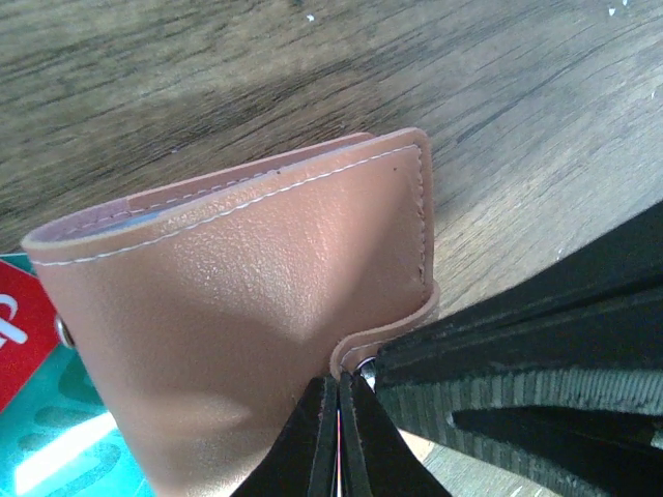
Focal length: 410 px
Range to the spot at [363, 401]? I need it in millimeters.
77

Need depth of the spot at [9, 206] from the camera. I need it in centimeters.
6.6

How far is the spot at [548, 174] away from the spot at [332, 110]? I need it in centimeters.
9.8

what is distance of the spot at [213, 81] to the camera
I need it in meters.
0.077

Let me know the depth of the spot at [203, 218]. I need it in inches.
2.6

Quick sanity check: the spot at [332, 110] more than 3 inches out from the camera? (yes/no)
yes

